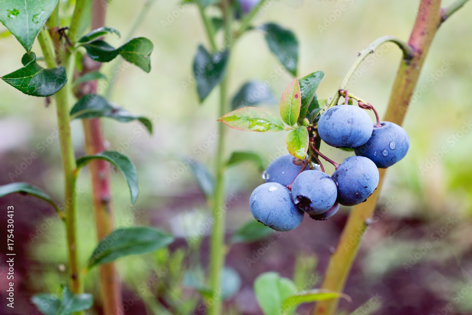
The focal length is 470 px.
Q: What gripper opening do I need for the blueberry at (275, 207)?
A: 1.5 centimetres.
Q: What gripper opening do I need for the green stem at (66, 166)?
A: 0.5 centimetres.
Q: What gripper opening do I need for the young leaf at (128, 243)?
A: 1.0 centimetres.
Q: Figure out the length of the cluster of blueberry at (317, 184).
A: 4.4 centimetres.
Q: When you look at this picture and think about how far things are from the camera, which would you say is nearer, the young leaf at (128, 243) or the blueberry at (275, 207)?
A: The blueberry.
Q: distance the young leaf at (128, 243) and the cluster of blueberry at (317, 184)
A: 9.3 centimetres.
